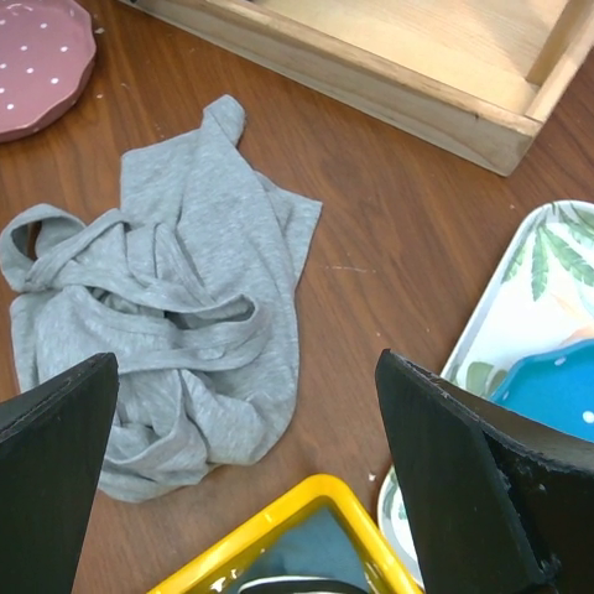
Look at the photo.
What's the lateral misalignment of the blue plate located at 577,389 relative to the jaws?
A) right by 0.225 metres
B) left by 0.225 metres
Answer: A
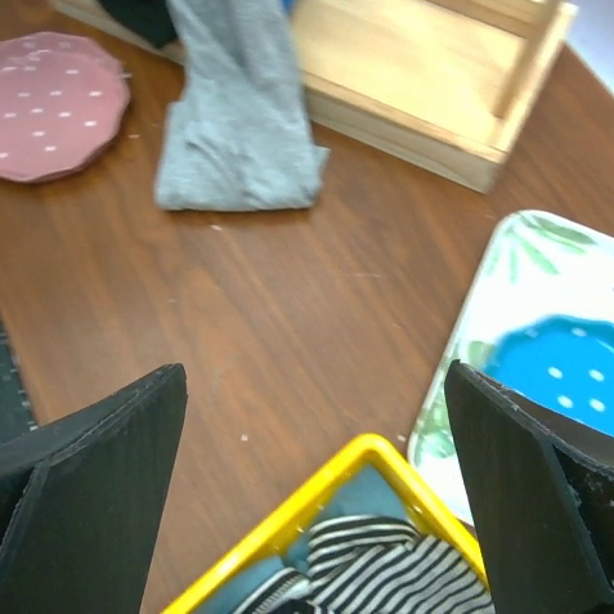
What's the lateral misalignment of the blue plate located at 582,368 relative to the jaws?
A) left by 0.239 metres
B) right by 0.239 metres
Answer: B
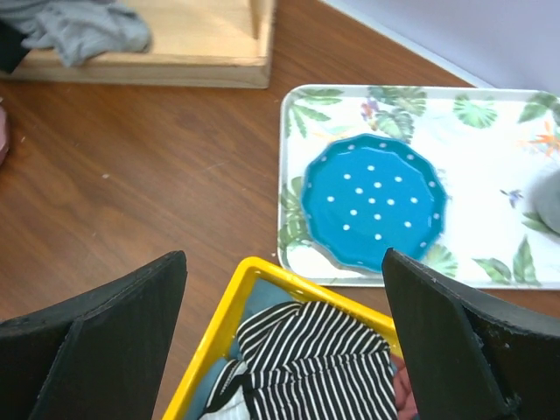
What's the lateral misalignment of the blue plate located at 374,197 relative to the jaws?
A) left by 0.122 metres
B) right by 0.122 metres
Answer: B
